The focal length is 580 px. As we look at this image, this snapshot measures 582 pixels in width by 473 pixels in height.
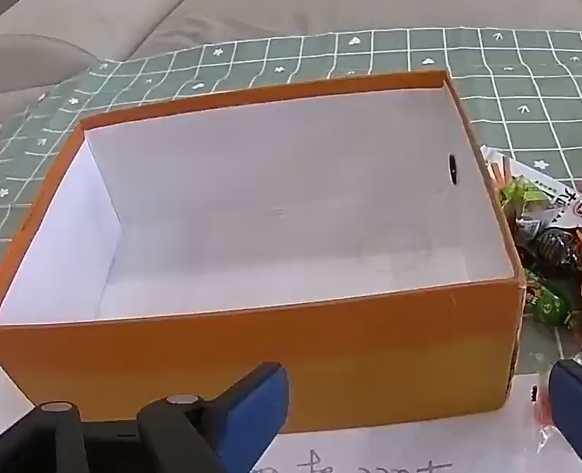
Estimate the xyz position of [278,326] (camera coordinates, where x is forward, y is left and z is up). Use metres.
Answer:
(0.274, 0.006, -0.042)

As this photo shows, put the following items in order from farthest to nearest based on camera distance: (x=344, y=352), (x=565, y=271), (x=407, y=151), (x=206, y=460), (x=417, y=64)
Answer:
(x=417, y=64) → (x=407, y=151) → (x=565, y=271) → (x=344, y=352) → (x=206, y=460)

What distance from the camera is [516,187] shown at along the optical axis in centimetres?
39.8

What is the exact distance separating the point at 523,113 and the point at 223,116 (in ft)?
1.029

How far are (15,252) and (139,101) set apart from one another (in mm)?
412

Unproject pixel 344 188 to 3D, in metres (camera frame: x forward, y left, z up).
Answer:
(0.485, -0.044, 0.040)

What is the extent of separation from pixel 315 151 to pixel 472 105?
21.8 cm

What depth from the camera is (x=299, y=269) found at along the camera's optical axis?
447 mm

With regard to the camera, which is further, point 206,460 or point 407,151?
point 407,151

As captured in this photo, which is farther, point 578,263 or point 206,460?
point 578,263

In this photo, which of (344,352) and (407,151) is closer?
(344,352)

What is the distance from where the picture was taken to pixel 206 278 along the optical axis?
18.05 inches

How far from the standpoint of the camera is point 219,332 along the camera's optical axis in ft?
0.912

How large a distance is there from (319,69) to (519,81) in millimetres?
244

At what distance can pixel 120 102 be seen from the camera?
28.42 inches

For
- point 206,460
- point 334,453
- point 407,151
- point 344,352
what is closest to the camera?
point 206,460

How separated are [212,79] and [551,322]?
53.1 cm

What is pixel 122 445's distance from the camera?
9.3 cm

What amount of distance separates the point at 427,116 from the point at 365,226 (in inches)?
3.97

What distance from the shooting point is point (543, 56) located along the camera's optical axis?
0.646 metres

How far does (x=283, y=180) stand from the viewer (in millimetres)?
487

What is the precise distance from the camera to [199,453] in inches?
3.23

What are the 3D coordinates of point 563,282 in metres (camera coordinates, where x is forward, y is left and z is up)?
(0.368, -0.187, -0.032)
